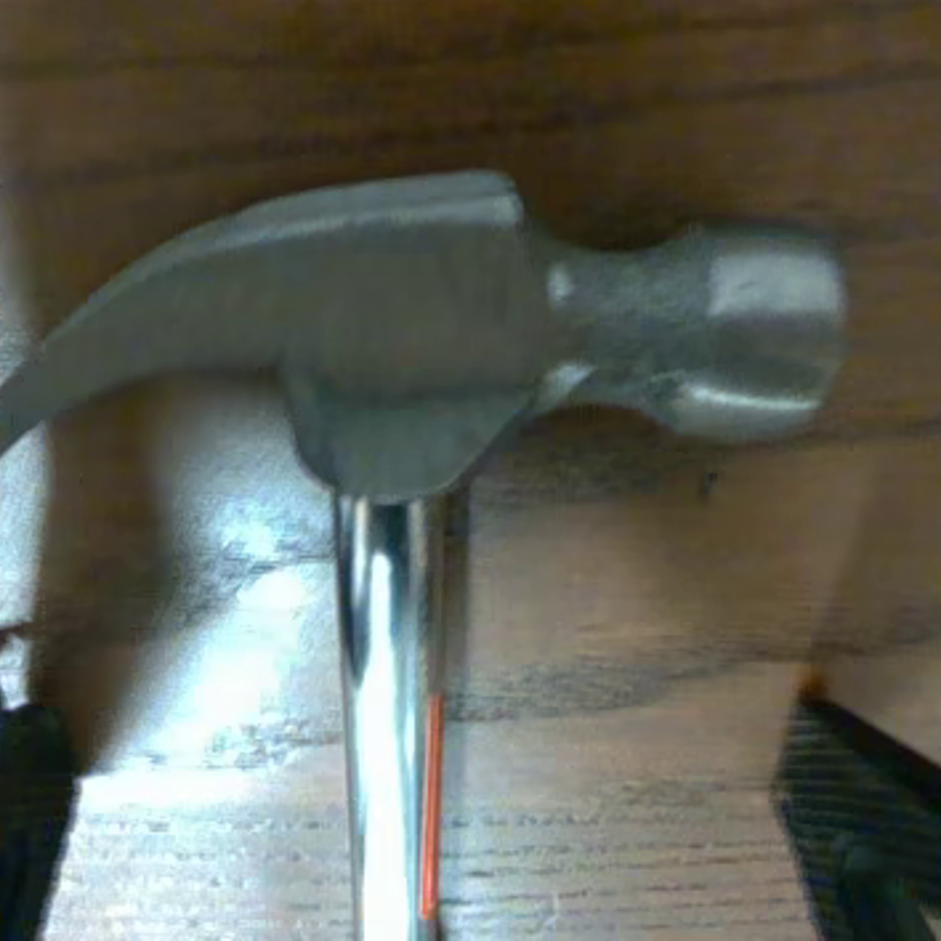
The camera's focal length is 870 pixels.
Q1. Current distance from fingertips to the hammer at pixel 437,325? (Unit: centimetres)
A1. About 5.6 centimetres

